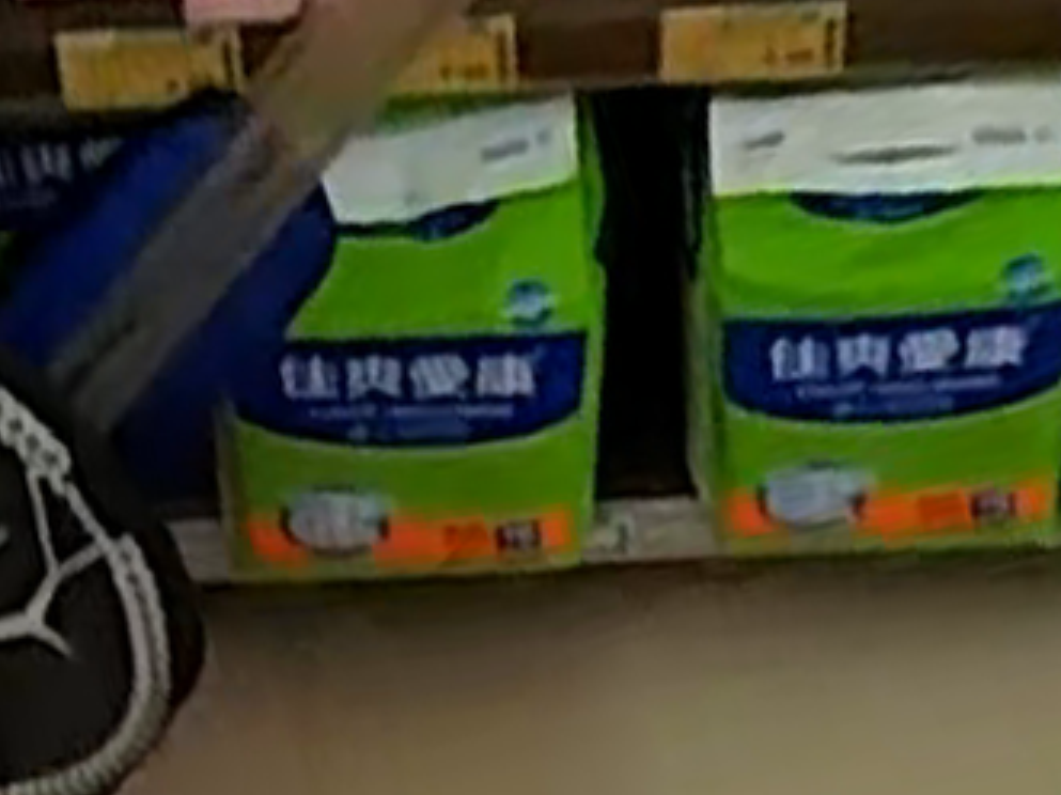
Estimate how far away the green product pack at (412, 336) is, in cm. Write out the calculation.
Edges: (412, 110), (412, 575)
Real span: about 24.1 cm
Apparent span = 575 - 110 = 465 px
Focal length: about 2460 px
Distance from the camera = focal length * real span / apparent span = 2460 * 24.1 / 465 = 127.5 cm
